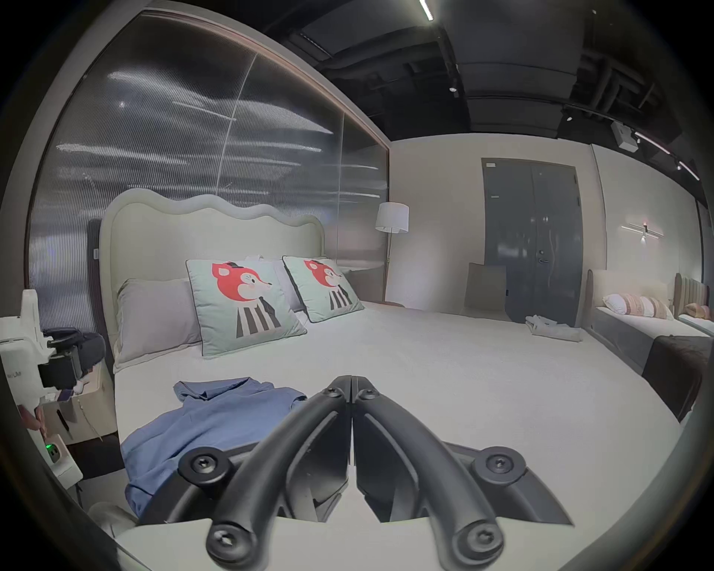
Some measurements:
[INFO] the surface at (353, 128) observed depth: 6.8 feet
[INFO] the surface at (295, 384) observed depth: 1.6 feet
[INFO] camera depth of the surface at (182, 297): 2.0 feet
[INFO] farther of the surface at (401, 197) and the surface at (327, 349): the surface at (401, 197)
[INFO] the surface at (337, 117) observed depth: 5.9 feet
[INFO] measured depth of the surface at (405, 278): 9.5 feet
